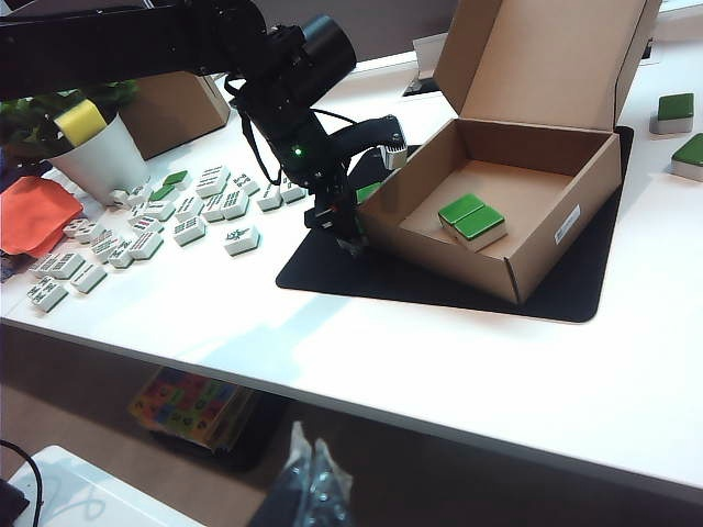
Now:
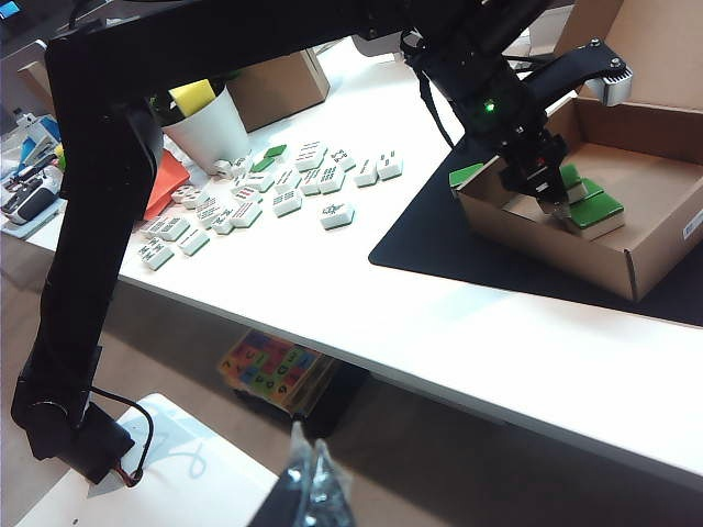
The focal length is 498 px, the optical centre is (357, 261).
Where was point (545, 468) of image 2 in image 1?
[467, 470]
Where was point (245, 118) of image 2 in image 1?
[141, 145]
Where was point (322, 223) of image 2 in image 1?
[226, 249]
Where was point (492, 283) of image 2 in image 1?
[394, 297]
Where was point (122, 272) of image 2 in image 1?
[12, 317]
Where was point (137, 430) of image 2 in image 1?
[32, 488]
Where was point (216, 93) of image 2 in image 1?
[108, 121]
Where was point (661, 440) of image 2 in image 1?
[549, 431]
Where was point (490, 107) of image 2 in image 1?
moved
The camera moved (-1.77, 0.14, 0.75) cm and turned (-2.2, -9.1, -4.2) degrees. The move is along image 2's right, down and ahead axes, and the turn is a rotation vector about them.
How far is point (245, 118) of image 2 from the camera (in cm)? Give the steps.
In image 1: (141, 145)
Lens distortion: small
With the camera's turn undone = (141, 145) rotated by (2.2, 9.1, 4.2) degrees = (237, 119)
Shift in x = 237 - 245 = -8 px, too small to triangulate
Depth: about 116.3 cm
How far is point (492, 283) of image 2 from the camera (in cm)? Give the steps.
In image 1: (394, 297)
Lens distortion: small
With the camera's turn undone = (394, 297) rotated by (2.2, 9.1, 4.2) degrees = (473, 284)
Shift in x = 473 - 492 = -19 px
Pixels from centre = 473 - 357 = 116 px
Depth = (focal length * move right - pixels from centre * move ahead) / shift = (498 * (-1.77) - 116 * 0.75) / (-19) = (-881.46 - 87) / (-19) = -968.46 / (-19) = 51.0 cm
